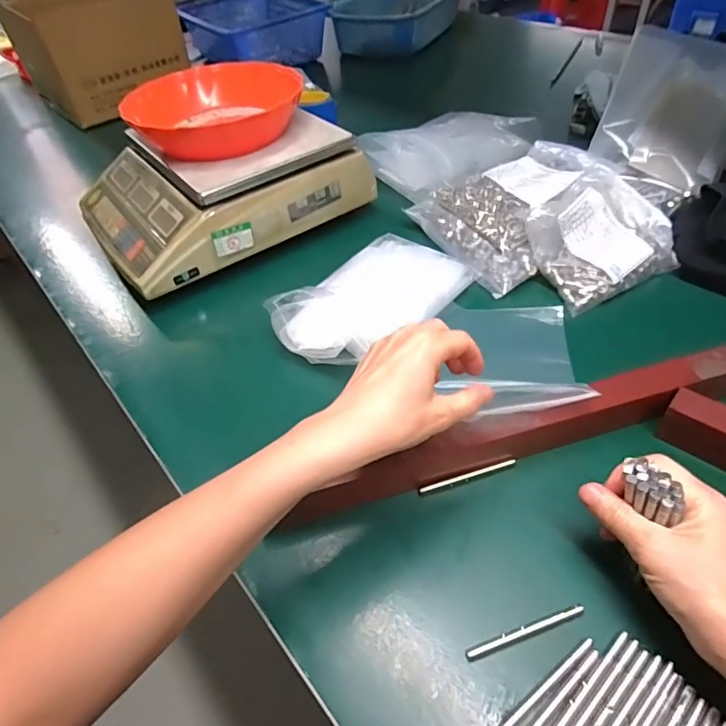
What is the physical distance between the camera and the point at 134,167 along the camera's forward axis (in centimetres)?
63.7

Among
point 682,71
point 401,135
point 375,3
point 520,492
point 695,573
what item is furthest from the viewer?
point 375,3

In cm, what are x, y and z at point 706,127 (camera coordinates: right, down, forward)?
(39.0, -26.7, 56.5)

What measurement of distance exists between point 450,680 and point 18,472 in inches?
83.04

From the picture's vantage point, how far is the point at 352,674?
0.297 meters

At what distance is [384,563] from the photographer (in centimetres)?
34.6

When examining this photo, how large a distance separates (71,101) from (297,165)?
68.0cm

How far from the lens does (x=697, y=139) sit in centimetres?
56.6

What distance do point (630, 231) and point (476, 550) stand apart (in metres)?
0.393

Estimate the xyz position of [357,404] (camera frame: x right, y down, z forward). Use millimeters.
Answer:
(-3, 24, 289)

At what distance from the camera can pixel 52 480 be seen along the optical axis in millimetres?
1911

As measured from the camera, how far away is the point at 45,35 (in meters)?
0.869

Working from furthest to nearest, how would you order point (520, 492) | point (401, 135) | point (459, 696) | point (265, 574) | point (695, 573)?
point (401, 135), point (520, 492), point (265, 574), point (459, 696), point (695, 573)

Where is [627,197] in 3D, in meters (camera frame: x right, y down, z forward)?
(0.299, -0.186, 0.561)

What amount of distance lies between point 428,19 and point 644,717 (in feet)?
4.158

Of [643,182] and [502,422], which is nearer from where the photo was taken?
[502,422]

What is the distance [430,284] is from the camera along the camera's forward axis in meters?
0.506

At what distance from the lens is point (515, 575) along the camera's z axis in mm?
333

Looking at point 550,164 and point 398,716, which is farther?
point 550,164

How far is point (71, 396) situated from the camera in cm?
190.8

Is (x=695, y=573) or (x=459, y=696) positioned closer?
(x=695, y=573)

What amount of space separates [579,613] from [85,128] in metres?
1.165

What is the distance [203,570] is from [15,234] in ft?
2.410
